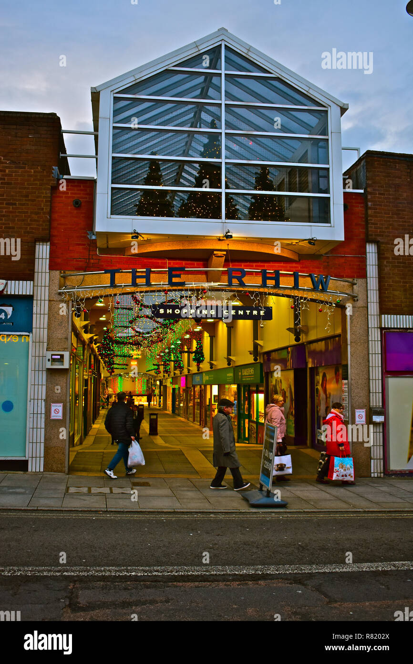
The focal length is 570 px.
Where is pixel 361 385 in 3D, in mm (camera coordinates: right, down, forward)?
(3542, 1217, 13086)

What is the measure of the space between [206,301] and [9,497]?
5597 mm

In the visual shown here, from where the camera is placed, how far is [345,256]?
13.4 m

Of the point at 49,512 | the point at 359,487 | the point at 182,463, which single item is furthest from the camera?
the point at 182,463

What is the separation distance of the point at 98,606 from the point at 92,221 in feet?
30.3

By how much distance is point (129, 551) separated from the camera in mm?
6734

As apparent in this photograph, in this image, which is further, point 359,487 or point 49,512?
point 359,487

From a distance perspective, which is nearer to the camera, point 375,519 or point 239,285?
point 375,519

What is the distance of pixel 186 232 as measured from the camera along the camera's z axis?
39.0 ft

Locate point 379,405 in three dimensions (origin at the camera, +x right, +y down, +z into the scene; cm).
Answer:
(395, 167, 1305)

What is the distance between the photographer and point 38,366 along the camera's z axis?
12.2 meters

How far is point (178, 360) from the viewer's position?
35000mm

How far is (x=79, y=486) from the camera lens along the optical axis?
1083 centimetres

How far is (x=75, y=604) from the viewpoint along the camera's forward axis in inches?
194

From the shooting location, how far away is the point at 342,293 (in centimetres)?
1298

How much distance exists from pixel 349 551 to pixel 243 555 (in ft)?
4.44

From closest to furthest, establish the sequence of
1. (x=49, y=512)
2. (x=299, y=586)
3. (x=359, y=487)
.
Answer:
(x=299, y=586), (x=49, y=512), (x=359, y=487)

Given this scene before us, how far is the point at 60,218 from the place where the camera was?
1252 cm

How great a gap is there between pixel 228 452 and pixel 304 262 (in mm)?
5043

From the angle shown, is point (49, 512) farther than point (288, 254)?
No

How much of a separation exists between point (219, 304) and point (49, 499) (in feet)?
16.5

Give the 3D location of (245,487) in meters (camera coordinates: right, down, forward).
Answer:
(0.74, 2.96, 10.93)

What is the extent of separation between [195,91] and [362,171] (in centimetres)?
450
